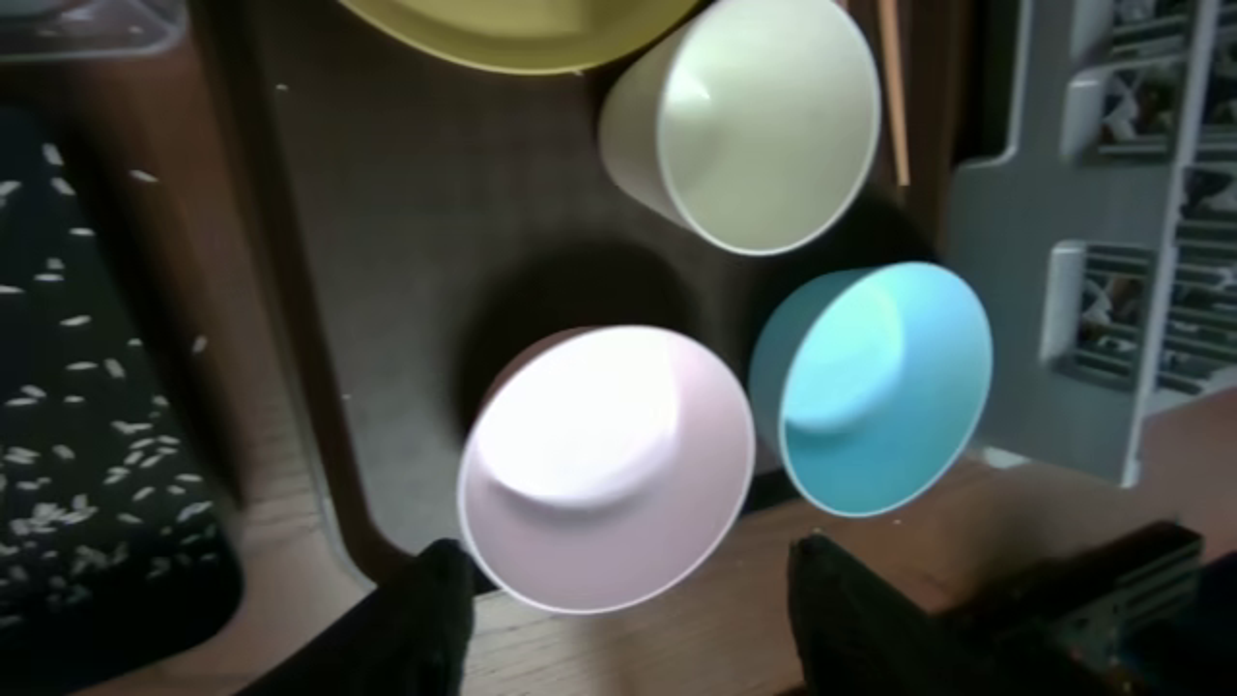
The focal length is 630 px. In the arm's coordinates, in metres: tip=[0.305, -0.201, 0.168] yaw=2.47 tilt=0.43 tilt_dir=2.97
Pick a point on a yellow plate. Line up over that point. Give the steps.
Yellow plate: pixel (526, 37)
Where the gripper would land: (460, 329)
Error right in the image ≈ 0.028 m
Error up in the image ≈ 0.109 m
Image right, in the arm's axes = (cos(yaw), sin(yaw)) = (cos(2.47), sin(2.47)) = (-0.783, 0.622)
Image up, in the arm's axes = (-sin(yaw), cos(yaw)) = (-0.622, -0.783)
Move = error right · image right + error up · image up = 0.028 · (-0.783, 0.622) + 0.109 · (-0.622, -0.783) = (-0.090, -0.068) m
New position = tip + move = (0.305, -0.201) + (-0.090, -0.068) = (0.215, -0.269) m
Length of the move = √((-0.090)² + (-0.068)²) = 0.113 m
Lined up already (within 0.02 m)? 0.113 ≥ 0.02, so no
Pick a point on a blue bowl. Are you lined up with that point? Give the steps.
Blue bowl: pixel (870, 377)
Where the gripper would land: (460, 329)
Error right in the image ≈ 0.211 m
Error up in the image ≈ -0.042 m
Image right, in the arm's axes = (cos(yaw), sin(yaw)) = (cos(2.47), sin(2.47)) = (-0.783, 0.622)
Image up, in the arm's axes = (-sin(yaw), cos(yaw)) = (-0.622, -0.783)
Move = error right · image right + error up · image up = 0.211 · (-0.783, 0.622) + (-0.042) · (-0.622, -0.783) = (-0.139, 0.164) m
New position = tip + move = (0.305, -0.201) + (-0.139, 0.164) = (0.166, -0.037) m
Length of the move = √((-0.139)² + 0.164²) = 0.215 m
Lined up (within 0.02 m)? 0.215 ≥ 0.02, so no
